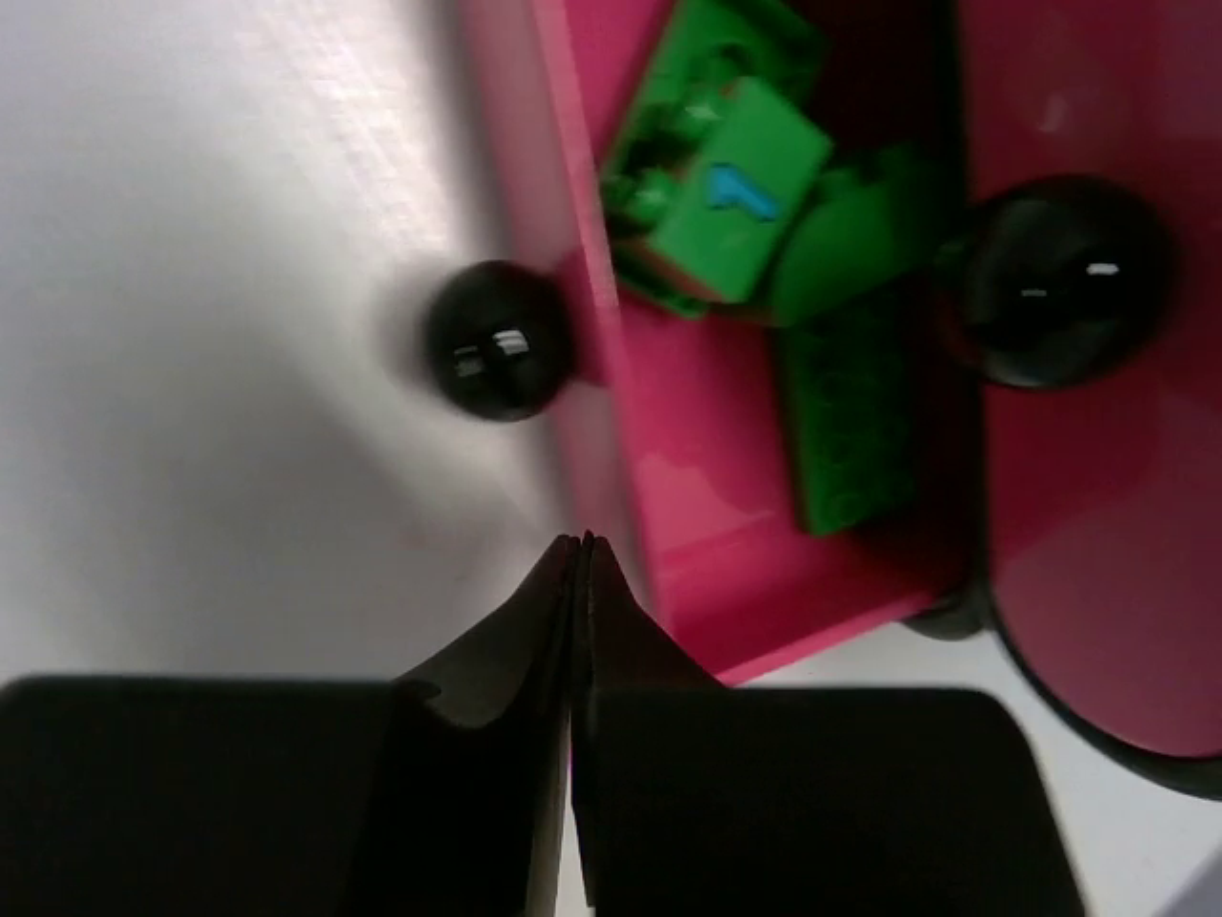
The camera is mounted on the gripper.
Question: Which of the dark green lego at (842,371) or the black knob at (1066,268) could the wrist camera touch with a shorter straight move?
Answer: the black knob

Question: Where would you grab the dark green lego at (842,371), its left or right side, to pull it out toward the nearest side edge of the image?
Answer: right

